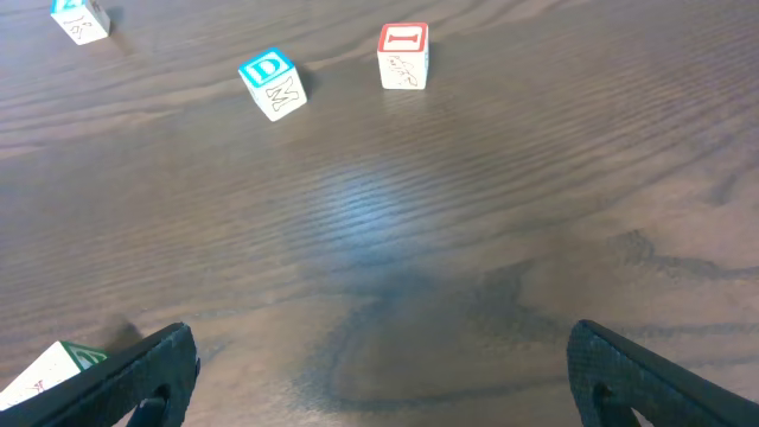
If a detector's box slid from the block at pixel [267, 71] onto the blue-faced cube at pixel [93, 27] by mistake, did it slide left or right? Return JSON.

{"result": "left"}

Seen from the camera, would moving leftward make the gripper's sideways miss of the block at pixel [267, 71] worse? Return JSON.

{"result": "no"}

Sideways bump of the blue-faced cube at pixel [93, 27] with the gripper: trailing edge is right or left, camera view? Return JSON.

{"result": "right"}

